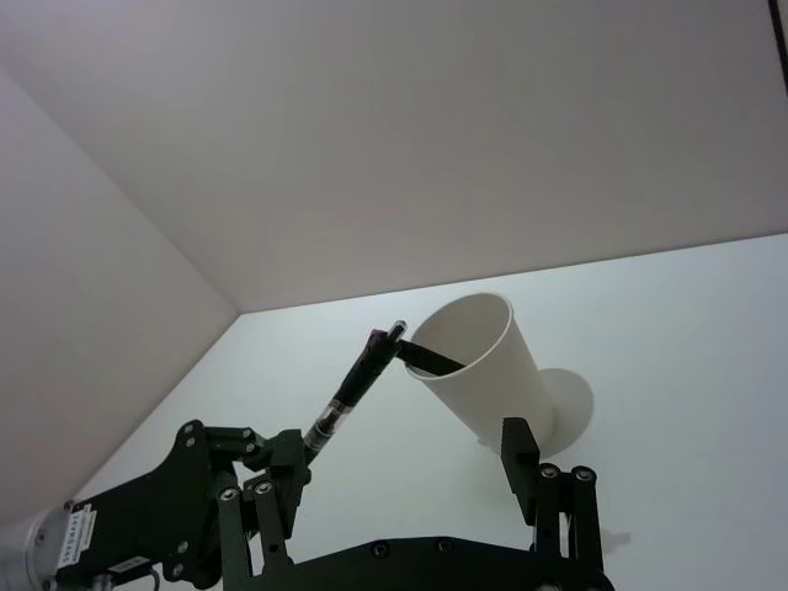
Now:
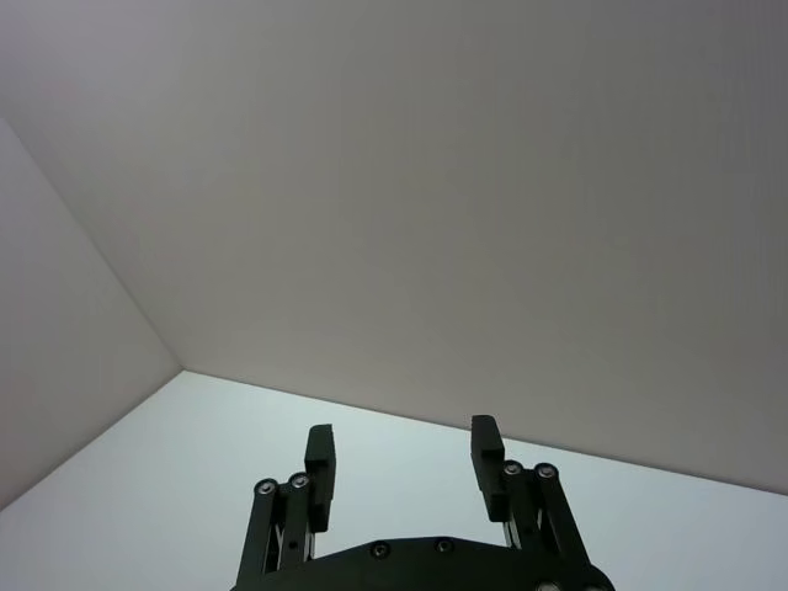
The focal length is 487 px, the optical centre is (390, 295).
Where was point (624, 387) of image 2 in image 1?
[562, 209]
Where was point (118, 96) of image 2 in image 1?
[149, 74]
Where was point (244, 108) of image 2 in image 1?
[253, 60]
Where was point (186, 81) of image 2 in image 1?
[205, 49]
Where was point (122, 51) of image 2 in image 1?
[150, 35]
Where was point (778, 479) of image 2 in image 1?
[673, 248]
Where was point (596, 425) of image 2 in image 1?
[552, 248]
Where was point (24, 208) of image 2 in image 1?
[81, 188]
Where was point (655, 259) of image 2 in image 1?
[556, 100]
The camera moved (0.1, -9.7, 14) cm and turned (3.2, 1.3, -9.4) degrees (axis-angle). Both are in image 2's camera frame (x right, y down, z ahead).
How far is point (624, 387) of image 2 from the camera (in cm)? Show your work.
Match in image 1: (562, 209)
Lens distortion: small
Corrected for the turn = (562, 209) rotated by (-3.2, -1.3, 9.4) degrees = (558, 265)
Disparity in y = 265 − 387 = -122 px
Pixels from centre = 265 − 295 = -30 px
Depth = (focal length × move down − pixels from centre × move ahead) / disparity = (487 × (-9.7) − (-30) × 14) / (-122) = (-4723.9 − (-420)) / (-122) = -4303.9 / (-122) = 35.3 cm
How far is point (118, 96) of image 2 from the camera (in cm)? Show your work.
Match in image 1: (149, 74)
Lens distortion: small
Corrected for the turn = (149, 74) rotated by (-3.2, -1.3, 9.4) degrees = (178, 67)
Disparity in x = 178 − 118 = 60 px
Pixels from centre = 178 − 390 = -212 px
Depth = (focal length × move right − pixels from centre × move ahead) / disparity = (487 × 0.1 − (-212) × 14) / 60 = (48.7 − (-2968)) / 60 = 3016.7 / 60 = 50.3 cm
